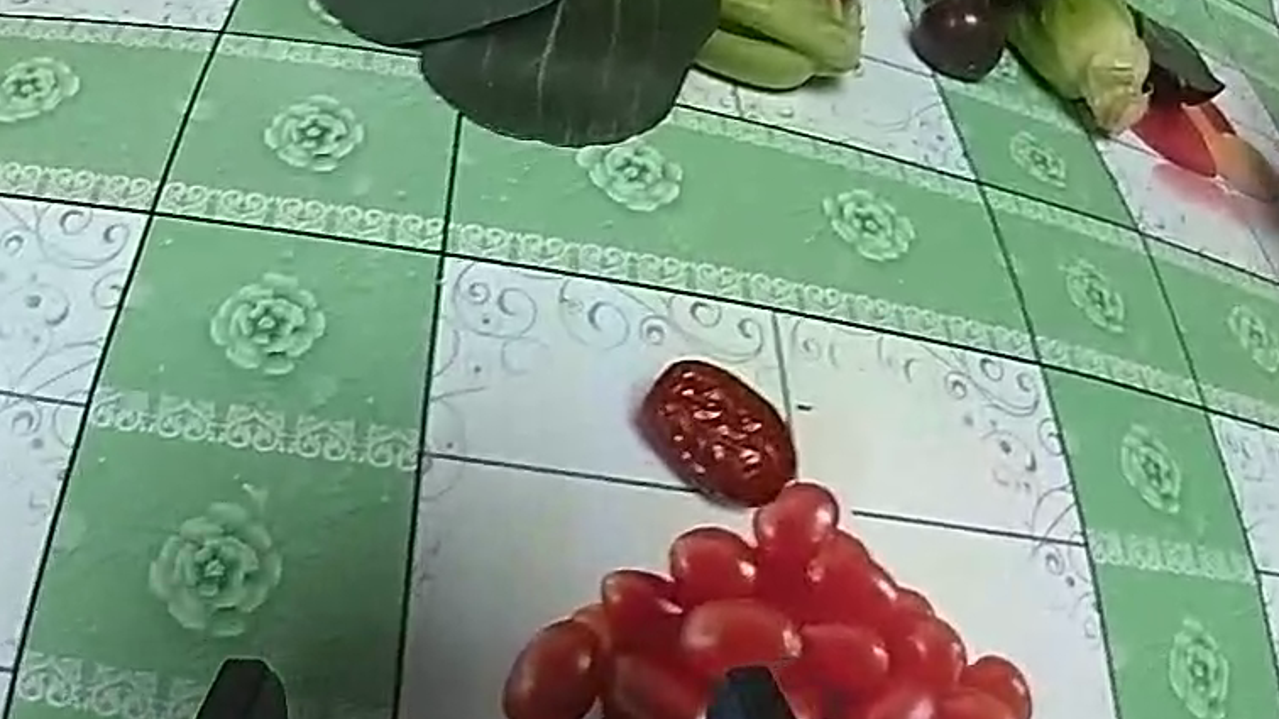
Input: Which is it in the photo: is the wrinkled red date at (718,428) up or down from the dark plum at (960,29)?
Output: down
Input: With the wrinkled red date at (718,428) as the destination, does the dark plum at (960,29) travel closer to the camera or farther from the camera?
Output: closer
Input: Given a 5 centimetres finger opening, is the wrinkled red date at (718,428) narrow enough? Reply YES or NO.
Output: YES.
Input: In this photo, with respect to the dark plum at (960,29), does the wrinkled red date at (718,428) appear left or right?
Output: left
